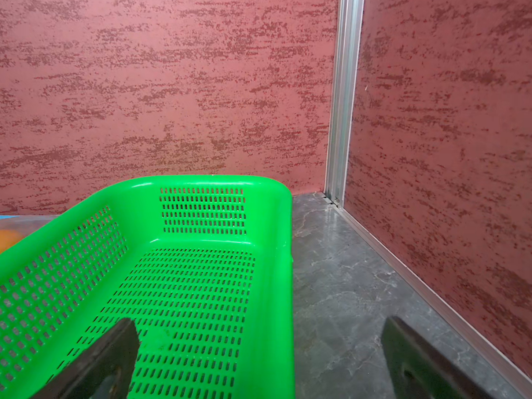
(1) Quick sanity check: is the green basket at (179, 302) closer than 30cm to the end effector tips? True or false?
Solution: true
